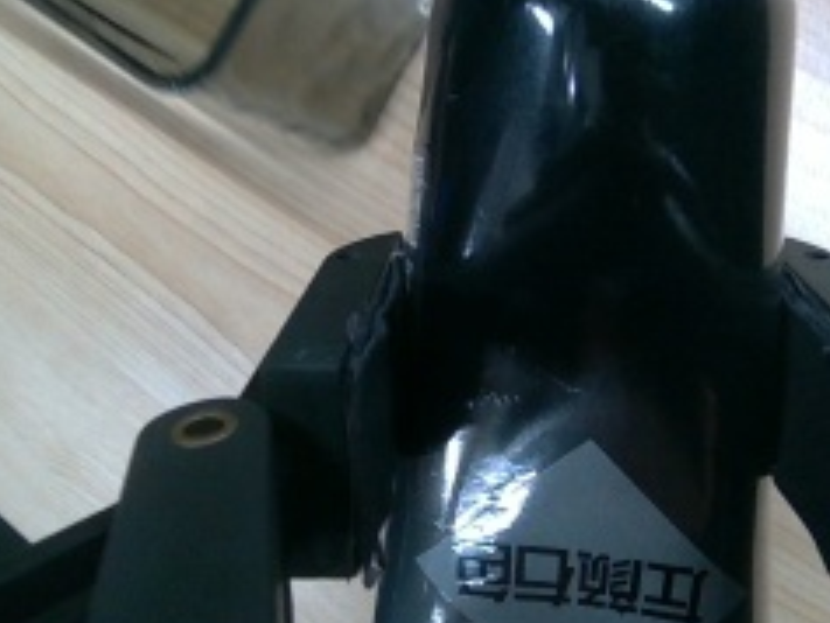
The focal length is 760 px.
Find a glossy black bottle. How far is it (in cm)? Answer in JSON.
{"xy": [590, 327], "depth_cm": 7.9}
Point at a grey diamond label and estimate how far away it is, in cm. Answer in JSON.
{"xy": [586, 586], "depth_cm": 7.8}
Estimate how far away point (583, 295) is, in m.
0.079
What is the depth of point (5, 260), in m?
0.236
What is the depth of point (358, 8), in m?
0.211
